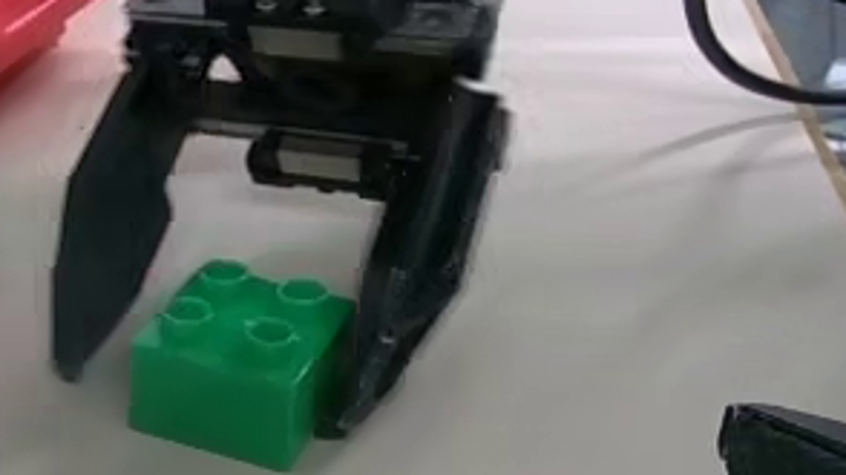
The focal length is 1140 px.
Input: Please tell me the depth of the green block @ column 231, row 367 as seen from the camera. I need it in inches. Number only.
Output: 7.8
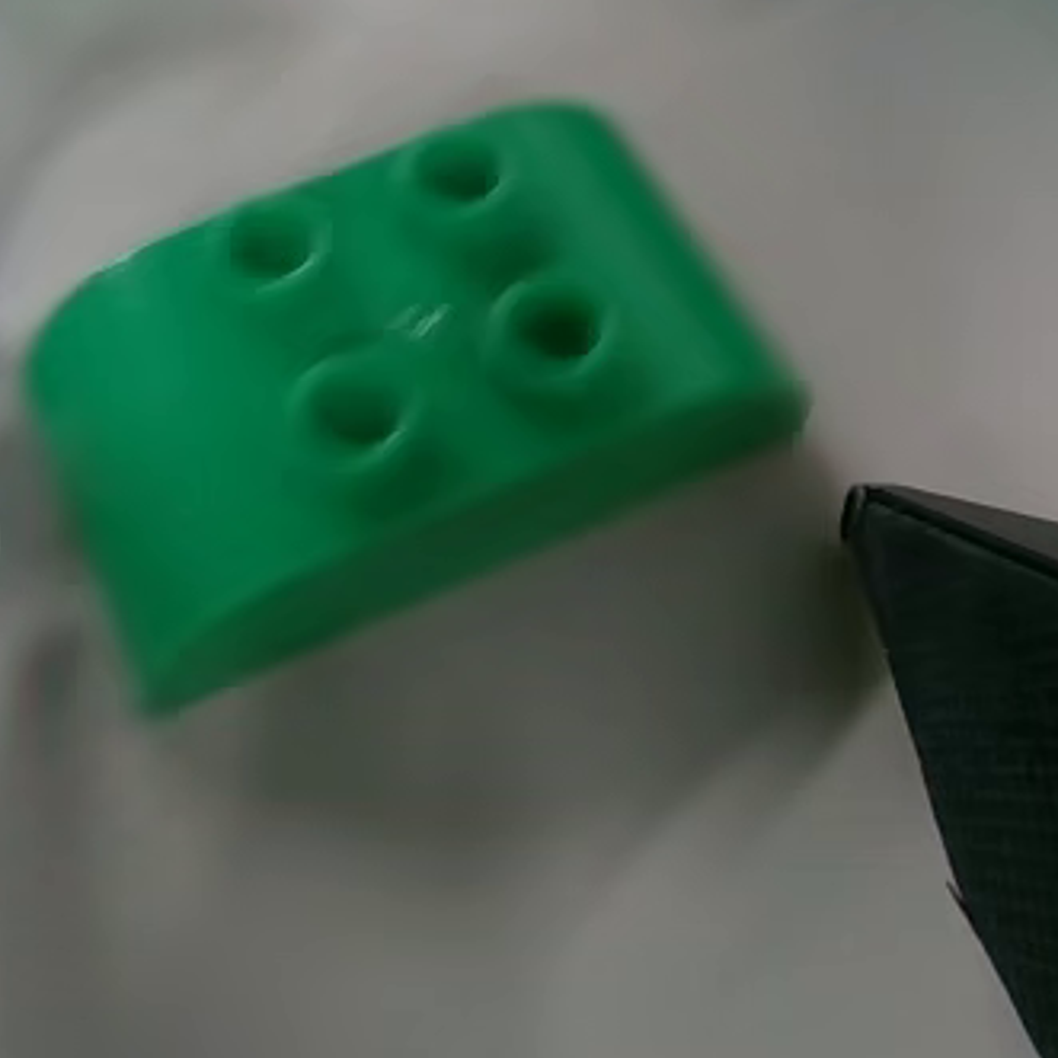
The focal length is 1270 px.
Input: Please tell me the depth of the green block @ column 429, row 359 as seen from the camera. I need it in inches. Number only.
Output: 3.5
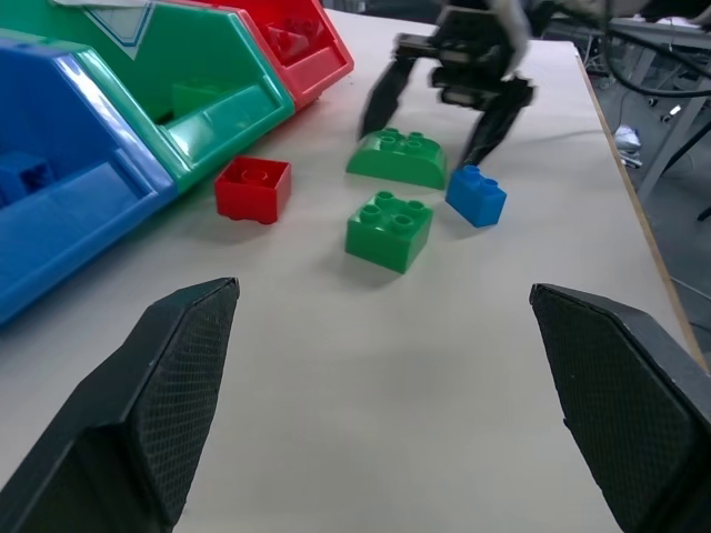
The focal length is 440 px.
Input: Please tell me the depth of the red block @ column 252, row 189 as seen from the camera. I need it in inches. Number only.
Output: 8.5
